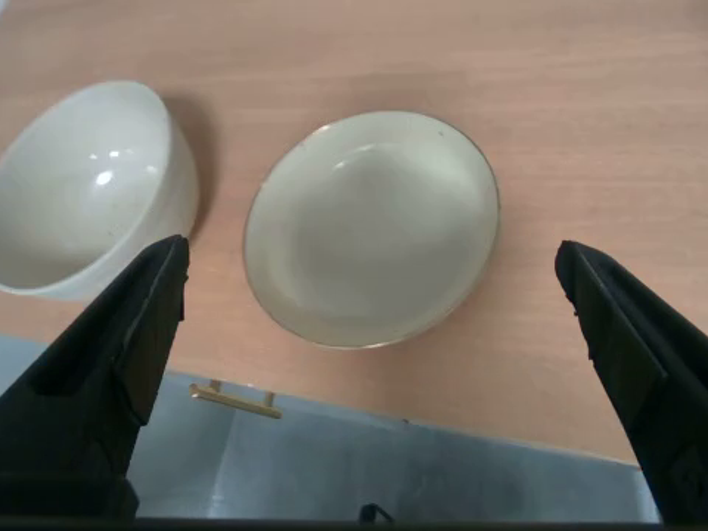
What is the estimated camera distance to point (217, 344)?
12.56 inches

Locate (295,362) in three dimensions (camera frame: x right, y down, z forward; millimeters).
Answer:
(-35, 59, 296)

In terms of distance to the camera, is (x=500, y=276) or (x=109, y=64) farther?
(x=109, y=64)

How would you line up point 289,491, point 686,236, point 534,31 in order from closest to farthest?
point 686,236
point 534,31
point 289,491

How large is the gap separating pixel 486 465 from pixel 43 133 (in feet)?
2.739

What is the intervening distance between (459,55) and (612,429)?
11.05 inches

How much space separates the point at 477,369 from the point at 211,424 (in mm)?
885

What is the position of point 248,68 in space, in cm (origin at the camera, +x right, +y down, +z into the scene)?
(-9.8, -18.3, 44.8)

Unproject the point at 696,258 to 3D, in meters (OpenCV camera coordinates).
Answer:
(0.175, -0.003, 0.252)

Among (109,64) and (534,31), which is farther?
(109,64)

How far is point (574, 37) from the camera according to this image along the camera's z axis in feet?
1.134

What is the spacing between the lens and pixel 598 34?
34.0 centimetres

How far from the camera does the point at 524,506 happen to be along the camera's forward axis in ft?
2.730

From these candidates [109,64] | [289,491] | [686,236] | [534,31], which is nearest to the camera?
[686,236]

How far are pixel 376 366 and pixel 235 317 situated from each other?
0.345ft

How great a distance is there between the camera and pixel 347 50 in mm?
415

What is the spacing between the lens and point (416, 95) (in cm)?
36.8

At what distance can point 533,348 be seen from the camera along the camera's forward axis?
257 mm

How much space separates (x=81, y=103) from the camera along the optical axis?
363mm

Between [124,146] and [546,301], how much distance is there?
335 millimetres

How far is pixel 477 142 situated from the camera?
12.91 inches

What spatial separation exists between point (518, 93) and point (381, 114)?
98mm
